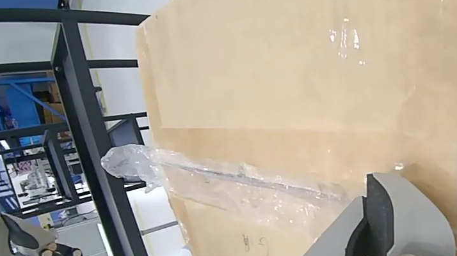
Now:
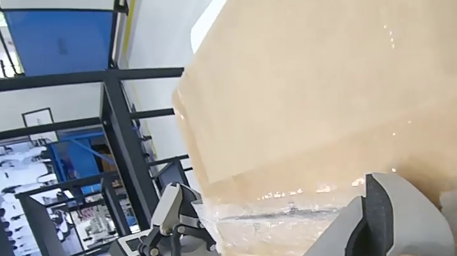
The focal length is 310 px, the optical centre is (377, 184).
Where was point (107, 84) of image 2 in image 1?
[65, 26]
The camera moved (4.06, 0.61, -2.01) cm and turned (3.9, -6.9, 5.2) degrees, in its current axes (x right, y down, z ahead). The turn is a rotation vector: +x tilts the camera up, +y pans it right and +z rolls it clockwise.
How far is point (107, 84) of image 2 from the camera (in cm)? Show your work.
In image 1: (65, 26)
Lens distortion: too large to triangulate
Depth ≈ 66.2 cm
